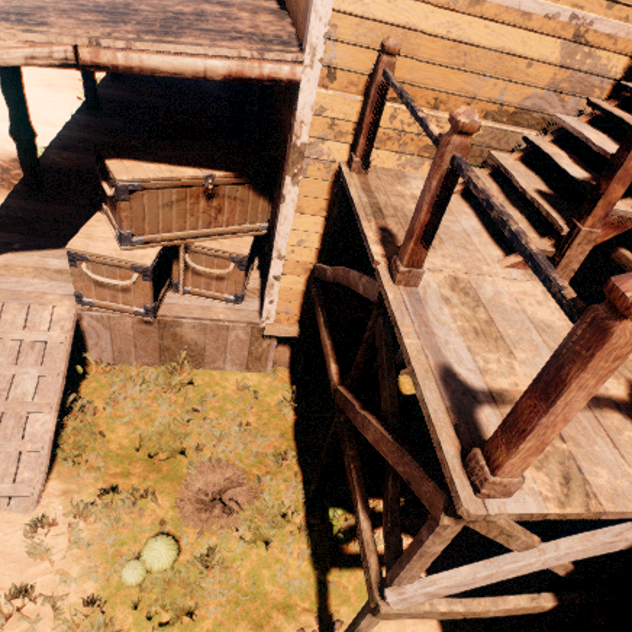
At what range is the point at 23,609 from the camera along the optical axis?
416 centimetres

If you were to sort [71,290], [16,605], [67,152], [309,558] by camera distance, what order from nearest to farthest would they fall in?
[16,605] → [309,558] → [71,290] → [67,152]

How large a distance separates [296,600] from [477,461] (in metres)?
3.54

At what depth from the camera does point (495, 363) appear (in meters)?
2.87

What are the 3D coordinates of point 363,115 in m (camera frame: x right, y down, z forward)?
(0.46, -1.91, 4.57)

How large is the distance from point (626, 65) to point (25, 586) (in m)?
7.70

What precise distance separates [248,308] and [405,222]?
10.1 feet

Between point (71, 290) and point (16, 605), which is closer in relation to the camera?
point (16, 605)

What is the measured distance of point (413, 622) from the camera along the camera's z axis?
4698 mm

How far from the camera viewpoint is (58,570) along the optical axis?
14.5ft

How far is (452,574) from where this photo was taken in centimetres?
275

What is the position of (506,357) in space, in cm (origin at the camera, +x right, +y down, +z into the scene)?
(122, 27, 294)

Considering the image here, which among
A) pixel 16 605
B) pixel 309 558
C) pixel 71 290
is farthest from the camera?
pixel 71 290

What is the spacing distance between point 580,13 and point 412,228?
308cm

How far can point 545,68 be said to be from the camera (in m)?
4.67

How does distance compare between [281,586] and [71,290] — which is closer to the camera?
[281,586]

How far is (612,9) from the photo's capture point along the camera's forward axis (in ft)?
14.4

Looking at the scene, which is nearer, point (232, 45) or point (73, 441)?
point (232, 45)

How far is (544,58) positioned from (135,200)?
14.6ft

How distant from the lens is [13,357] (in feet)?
18.0

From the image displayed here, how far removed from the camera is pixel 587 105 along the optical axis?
458 cm

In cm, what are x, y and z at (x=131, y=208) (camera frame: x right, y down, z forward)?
(-207, -119, 532)

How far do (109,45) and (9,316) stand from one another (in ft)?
11.1
